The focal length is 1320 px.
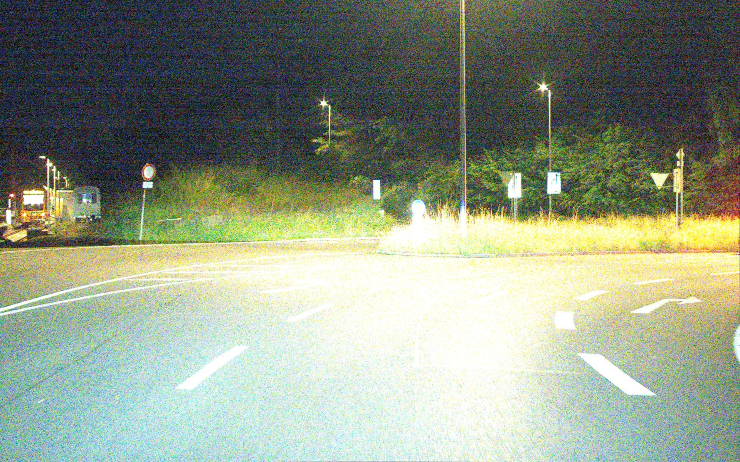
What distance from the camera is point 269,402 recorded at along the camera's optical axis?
10070mm

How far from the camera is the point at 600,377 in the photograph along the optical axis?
12145 millimetres

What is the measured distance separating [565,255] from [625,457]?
3193 cm

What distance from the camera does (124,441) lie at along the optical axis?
27.1ft

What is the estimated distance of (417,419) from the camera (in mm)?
9317

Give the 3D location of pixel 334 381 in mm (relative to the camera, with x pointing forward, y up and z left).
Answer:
(11224, -1313, 278)

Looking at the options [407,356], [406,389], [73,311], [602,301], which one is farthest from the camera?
[602,301]

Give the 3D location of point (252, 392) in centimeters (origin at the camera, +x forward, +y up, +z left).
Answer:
(1041, -131, 91)

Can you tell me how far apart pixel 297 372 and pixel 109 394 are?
2.16m

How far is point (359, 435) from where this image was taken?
8.73 metres

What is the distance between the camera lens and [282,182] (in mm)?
54807

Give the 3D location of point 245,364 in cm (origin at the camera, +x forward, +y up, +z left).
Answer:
(1222, -127, 113)

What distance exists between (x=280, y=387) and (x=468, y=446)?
8.95ft

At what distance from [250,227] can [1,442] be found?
132 ft

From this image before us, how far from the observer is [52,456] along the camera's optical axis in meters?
7.76

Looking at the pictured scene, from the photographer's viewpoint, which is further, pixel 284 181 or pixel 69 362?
pixel 284 181

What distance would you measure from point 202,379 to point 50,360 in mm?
1817

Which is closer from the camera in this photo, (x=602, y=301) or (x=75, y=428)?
(x=75, y=428)

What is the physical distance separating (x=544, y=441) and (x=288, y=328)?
7.53 m

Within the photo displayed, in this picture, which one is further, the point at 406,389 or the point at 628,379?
the point at 628,379

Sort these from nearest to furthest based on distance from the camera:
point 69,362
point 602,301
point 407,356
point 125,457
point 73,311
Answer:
1. point 125,457
2. point 69,362
3. point 407,356
4. point 73,311
5. point 602,301

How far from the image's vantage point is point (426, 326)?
16.6 meters

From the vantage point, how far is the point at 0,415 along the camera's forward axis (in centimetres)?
921
